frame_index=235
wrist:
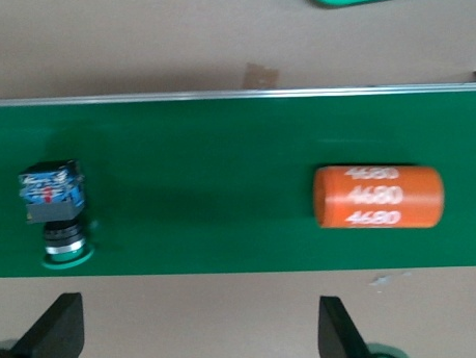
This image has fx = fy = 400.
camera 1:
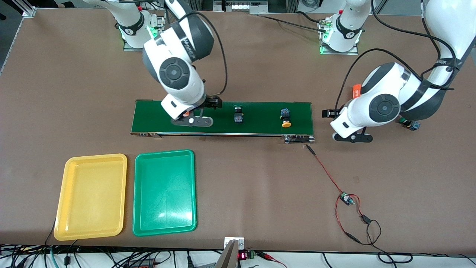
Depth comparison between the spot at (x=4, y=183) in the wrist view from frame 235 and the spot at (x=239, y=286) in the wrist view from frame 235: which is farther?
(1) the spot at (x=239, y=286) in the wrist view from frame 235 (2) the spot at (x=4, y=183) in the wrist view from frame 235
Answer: (1) the spot at (x=239, y=286) in the wrist view from frame 235
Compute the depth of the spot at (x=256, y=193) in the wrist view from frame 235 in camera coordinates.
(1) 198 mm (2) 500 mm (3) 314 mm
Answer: (3) 314 mm
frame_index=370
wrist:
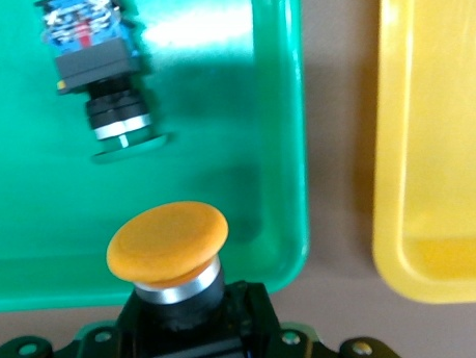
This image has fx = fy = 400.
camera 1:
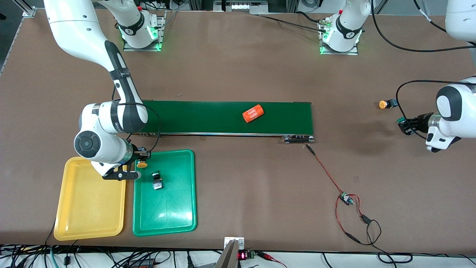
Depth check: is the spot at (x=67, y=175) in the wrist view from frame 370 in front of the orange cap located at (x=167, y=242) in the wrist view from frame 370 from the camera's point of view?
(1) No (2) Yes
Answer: (1) No
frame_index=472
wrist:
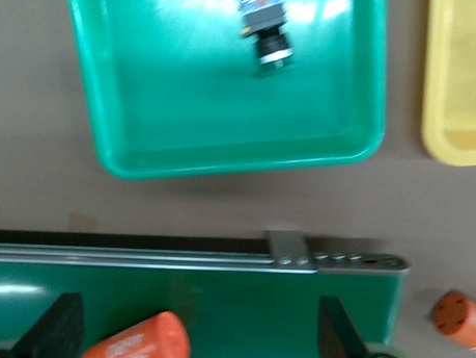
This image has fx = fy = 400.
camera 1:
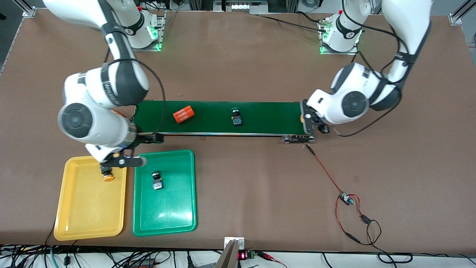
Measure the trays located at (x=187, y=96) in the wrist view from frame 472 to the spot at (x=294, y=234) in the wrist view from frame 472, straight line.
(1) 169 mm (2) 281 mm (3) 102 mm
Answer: (1) 169 mm
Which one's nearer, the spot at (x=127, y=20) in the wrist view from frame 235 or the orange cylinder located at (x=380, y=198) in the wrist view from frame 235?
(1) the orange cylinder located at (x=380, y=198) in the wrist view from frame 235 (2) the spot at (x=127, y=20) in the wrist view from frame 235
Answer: (1) the orange cylinder located at (x=380, y=198) in the wrist view from frame 235
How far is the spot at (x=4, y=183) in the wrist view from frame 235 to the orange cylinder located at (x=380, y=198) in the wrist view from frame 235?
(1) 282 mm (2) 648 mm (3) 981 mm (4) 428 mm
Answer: (1) 282 mm
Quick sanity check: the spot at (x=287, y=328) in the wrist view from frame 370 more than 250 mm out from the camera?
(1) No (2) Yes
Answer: (1) No
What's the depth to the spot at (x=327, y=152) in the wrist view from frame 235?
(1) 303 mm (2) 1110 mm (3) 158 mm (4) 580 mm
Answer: (1) 303 mm
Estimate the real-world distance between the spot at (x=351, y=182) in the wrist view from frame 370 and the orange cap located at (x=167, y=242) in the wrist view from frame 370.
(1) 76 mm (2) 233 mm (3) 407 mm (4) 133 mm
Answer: (4) 133 mm
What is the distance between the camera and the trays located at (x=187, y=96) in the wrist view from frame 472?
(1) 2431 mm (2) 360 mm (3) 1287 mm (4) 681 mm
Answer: (2) 360 mm
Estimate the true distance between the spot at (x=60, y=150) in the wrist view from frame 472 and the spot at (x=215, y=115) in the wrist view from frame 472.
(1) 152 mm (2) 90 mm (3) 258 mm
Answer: (1) 152 mm
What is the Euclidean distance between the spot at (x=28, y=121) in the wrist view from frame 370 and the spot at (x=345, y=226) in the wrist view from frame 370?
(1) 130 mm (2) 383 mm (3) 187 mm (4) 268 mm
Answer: (3) 187 mm
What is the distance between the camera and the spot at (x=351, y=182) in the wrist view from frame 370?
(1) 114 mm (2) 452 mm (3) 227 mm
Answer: (3) 227 mm
